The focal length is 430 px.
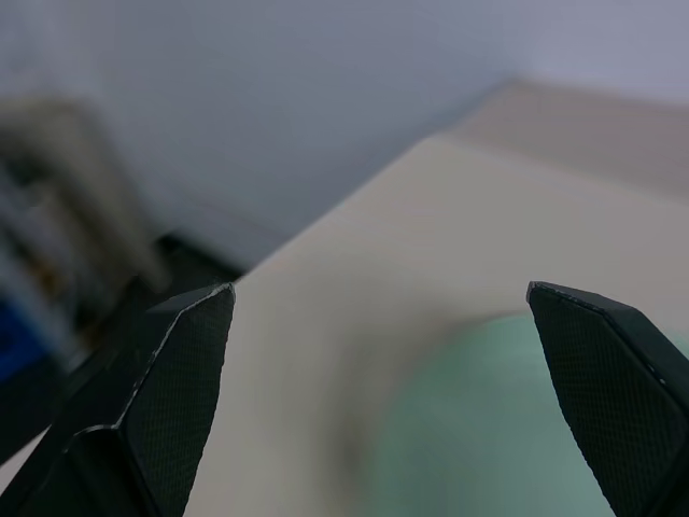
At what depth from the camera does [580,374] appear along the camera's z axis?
0.081 metres

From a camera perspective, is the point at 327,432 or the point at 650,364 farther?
the point at 327,432

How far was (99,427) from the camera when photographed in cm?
5.5

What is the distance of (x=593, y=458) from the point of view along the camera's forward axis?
76mm

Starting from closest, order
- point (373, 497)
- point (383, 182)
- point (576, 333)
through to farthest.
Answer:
point (576, 333) → point (373, 497) → point (383, 182)

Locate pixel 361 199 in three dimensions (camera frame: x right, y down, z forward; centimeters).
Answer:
(1.3, -4.9, 34.5)

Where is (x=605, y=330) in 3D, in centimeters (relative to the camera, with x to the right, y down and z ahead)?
(4.5, 1.2, 7.3)

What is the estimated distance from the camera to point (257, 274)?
0.276 m

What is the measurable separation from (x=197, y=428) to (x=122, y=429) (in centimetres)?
2.4

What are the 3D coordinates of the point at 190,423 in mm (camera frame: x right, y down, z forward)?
(-27, 29, 74)

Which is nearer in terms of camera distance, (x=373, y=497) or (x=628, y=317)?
(x=628, y=317)

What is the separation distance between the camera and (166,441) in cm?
6.5

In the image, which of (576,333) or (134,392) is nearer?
(134,392)

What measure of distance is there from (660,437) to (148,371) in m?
0.075

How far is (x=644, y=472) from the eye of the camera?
0.063 metres

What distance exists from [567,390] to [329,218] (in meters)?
0.253

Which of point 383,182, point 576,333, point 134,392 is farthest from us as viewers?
point 383,182

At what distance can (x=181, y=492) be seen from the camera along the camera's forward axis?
2.74 inches

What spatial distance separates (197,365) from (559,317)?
7.4cm

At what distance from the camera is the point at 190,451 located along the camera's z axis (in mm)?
74

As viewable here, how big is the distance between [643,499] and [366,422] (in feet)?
0.469

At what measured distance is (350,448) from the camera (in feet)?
0.617
